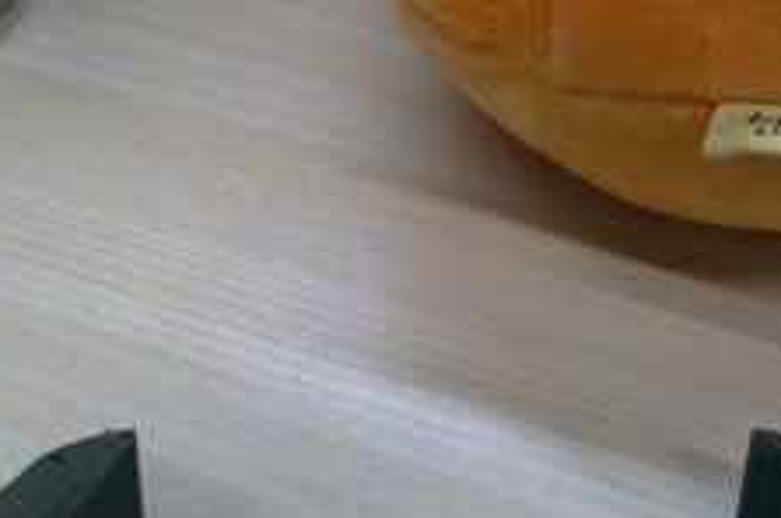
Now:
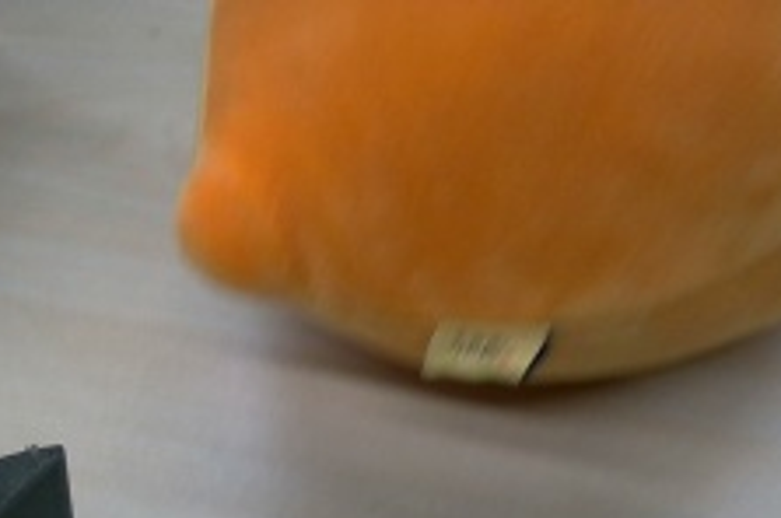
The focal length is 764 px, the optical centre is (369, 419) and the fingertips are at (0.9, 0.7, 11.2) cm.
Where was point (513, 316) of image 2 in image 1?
out of view
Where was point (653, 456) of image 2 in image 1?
out of view
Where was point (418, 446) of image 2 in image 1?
[603, 308]
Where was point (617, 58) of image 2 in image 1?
out of view
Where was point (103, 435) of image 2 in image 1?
[202, 251]
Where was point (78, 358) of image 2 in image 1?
[178, 162]
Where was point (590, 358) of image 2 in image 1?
out of view
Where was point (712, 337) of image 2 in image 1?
out of view
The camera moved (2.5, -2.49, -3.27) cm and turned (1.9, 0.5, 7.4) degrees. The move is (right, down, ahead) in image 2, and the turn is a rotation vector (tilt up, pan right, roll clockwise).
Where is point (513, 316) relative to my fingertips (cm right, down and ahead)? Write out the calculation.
Same point in image 1: out of view, so can't triangulate
Depth by eye ~ 12.1 cm
Right of the camera = (x - centre x) * depth / focal length = (513 - 369) * 12.1 / 764 = 2.3 cm
Down from the camera = (y - centre y) * depth / focal length = (316 - 419) * 12.1 / 764 = -1.6 cm
Offset = (right, down, depth) - fingertips = (2.3, -1.6, 12.1) - (0.9, 0.7, 11.2) = (1.4, -2.3, 0.9) cm
Between the fingers? no
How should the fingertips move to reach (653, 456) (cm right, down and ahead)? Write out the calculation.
Same point in image 1: out of view, so can't triangulate
Depth by eye ~ 15.6 cm
Right of the camera = (x - centre x) * depth / focal length = (653 - 369) * 15.6 / 764 = 5.8 cm
Down from the camera = (y - centre y) * depth / focal length = (456 - 419) * 15.6 / 764 = 0.8 cm
Offset = (right, down, depth) - fingertips = (5.8, 0.8, 15.6) - (0.9, 0.7, 11.2) = (4.9, 0.1, 4.4) cm
Between the fingers? no
